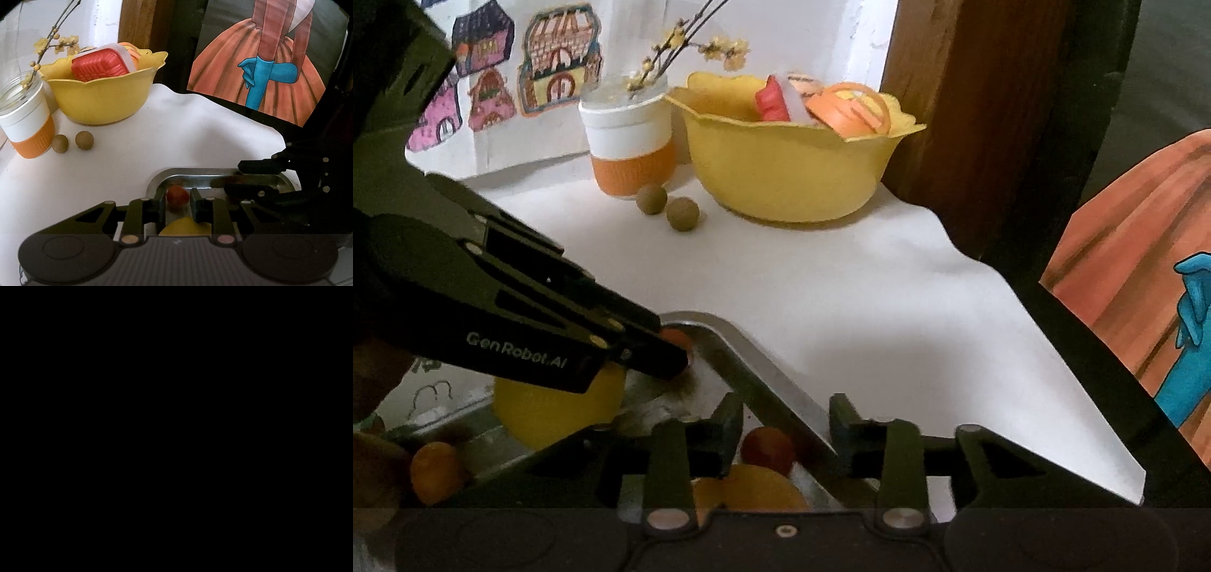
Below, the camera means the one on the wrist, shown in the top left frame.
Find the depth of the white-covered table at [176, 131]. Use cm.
It's about 26.7 centimeters away.
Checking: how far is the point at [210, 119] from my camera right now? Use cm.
That's 31.2 centimeters.
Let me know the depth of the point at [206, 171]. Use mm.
Roughly 197 millimeters.
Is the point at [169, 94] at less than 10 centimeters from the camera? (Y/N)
N
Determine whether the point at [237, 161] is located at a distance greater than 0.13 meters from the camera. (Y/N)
Y
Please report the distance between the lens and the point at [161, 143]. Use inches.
The camera is 9.6 inches from the point at [161, 143].
